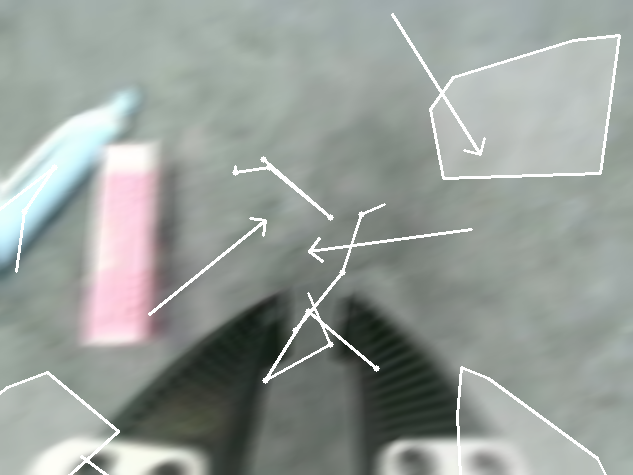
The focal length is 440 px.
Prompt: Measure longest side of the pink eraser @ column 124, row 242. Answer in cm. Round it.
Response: 6 centimetres.

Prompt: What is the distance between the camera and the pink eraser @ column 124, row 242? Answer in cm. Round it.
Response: 13 centimetres.

